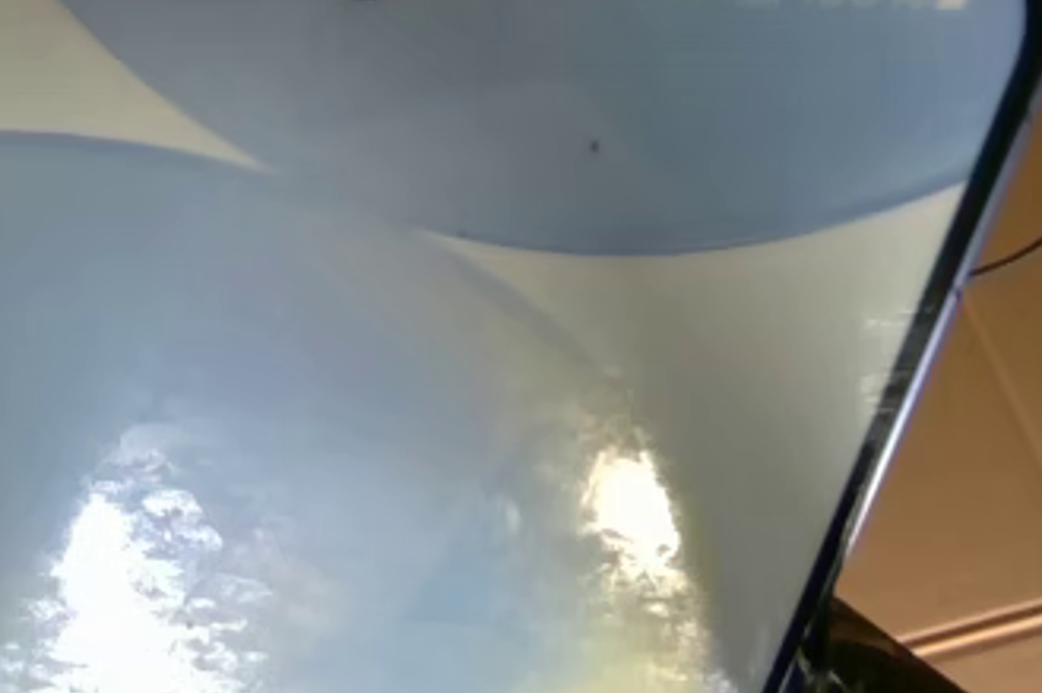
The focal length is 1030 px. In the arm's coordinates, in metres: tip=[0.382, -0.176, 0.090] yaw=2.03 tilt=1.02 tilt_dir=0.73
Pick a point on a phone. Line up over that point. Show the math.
Phone: at (378, 181)
Spot straight below the gripper: (366, 641)
Gap right in the image ~ 0.014 m
Gap up in the image ~ 0.040 m
Image right, in the arm's axes = (cos(yaw), sin(yaw)) = (cos(2.03), sin(2.03)) = (-0.443, 0.896)
Image up, in the arm's axes = (-sin(yaw), cos(yaw)) = (-0.896, -0.443)
Move = gap right * image right + gap up * image up = 0.014 * (-0.443, 0.896) + 0.040 * (-0.896, -0.443) = (-0.042, -0.005) m
Goal = tip + move = (0.382, -0.176) + (-0.042, -0.005) = (0.340, -0.181) m
Distance to move = sqrt((-0.042)**2 + (-0.005)**2) = 0.042 m
Lined up before moving (within 0.02 m)? 0.042 >= 0.02, so no
